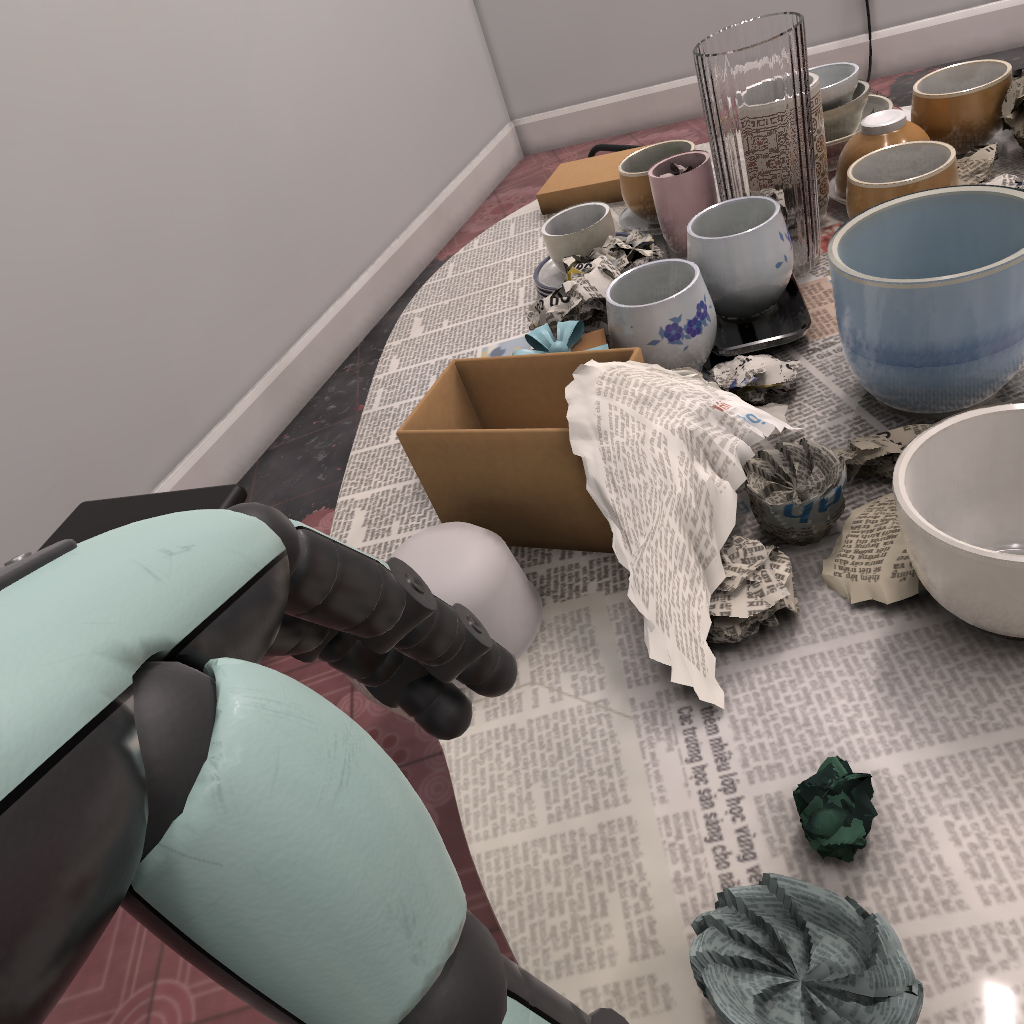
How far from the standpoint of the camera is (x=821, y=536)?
38.5 cm

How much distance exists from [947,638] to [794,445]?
113mm

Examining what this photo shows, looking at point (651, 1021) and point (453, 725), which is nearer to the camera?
point (453, 725)

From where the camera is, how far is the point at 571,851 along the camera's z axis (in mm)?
314

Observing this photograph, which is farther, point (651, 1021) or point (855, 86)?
point (855, 86)

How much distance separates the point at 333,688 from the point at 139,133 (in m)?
0.954

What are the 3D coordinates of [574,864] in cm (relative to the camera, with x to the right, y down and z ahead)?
(2.4, 13.4, 31.0)

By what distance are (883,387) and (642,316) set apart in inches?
5.55

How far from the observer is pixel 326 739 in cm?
7.8

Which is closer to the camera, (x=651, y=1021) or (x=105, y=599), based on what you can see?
(x=105, y=599)

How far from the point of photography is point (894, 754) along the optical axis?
0.301m

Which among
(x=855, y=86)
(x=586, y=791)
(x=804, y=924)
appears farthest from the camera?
(x=855, y=86)

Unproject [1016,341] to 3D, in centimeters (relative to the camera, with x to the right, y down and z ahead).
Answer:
(23.9, -8.1, 38.5)

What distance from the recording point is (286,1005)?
0.074 metres

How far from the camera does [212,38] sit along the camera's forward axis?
142.5 centimetres

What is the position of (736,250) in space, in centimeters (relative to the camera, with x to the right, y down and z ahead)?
(14.0, -16.3, 50.6)

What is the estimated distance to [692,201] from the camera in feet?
2.046

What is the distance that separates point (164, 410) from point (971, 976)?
4.442 feet

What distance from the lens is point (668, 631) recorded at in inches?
13.37

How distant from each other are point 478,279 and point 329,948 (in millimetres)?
741

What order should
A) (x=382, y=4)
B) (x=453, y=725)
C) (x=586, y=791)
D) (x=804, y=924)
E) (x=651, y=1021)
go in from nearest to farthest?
1. (x=453, y=725)
2. (x=804, y=924)
3. (x=651, y=1021)
4. (x=586, y=791)
5. (x=382, y=4)

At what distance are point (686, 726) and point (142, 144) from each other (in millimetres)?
1358

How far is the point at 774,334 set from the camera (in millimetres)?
528
